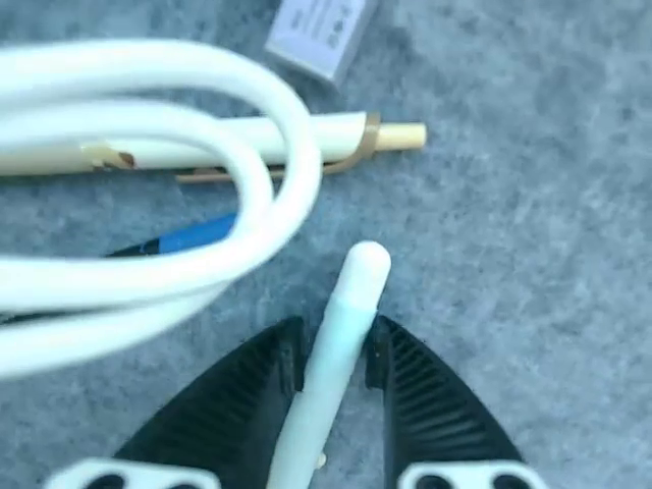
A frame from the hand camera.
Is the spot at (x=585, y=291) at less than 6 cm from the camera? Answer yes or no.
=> no
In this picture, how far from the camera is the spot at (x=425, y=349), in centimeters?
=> about 10.8 cm
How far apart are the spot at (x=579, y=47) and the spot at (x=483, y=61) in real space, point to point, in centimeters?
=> about 2.1 cm
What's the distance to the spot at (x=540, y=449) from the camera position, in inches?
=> about 5.0 in
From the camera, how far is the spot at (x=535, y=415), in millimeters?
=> about 125 mm
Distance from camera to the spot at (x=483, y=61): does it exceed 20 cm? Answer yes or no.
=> no
